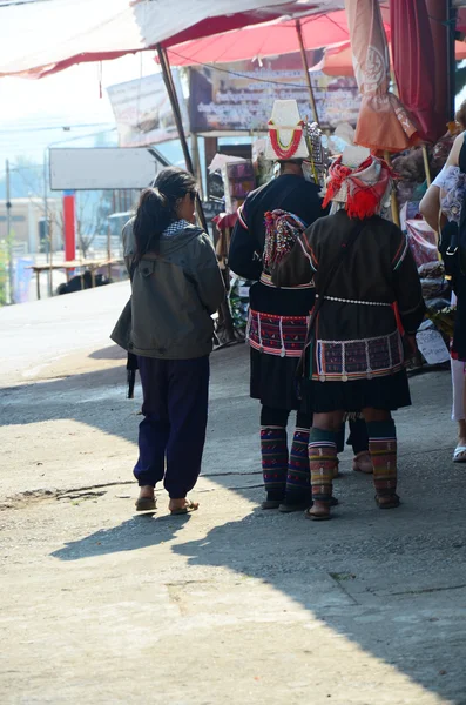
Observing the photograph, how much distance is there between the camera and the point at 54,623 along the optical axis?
250 inches

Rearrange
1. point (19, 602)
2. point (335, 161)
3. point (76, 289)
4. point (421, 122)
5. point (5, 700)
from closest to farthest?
1. point (5, 700)
2. point (19, 602)
3. point (335, 161)
4. point (421, 122)
5. point (76, 289)

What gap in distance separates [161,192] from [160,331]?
0.67 meters

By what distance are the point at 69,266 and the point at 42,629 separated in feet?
157

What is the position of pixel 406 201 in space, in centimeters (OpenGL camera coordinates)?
(136, 118, -1398)

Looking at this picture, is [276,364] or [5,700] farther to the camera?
[276,364]

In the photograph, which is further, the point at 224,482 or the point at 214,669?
the point at 224,482

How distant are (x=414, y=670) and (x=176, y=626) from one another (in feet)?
3.63

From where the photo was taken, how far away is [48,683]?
17.7 ft

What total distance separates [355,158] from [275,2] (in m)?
6.87

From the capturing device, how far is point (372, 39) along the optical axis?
13.4 m

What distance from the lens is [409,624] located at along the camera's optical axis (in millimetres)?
5918

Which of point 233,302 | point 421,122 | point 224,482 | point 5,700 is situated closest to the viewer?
point 5,700

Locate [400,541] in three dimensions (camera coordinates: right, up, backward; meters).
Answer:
(0.71, -0.80, -7.55)

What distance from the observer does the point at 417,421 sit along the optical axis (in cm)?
1164

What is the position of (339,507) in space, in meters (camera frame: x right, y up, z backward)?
(0.52, -0.75, -8.70)

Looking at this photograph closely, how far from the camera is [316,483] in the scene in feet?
27.0

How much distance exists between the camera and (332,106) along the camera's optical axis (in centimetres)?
4048

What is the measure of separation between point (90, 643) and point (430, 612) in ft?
3.79

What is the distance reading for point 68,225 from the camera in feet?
241

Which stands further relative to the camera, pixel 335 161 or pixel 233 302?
pixel 233 302

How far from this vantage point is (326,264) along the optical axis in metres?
8.01

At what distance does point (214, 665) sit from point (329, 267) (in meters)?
2.90
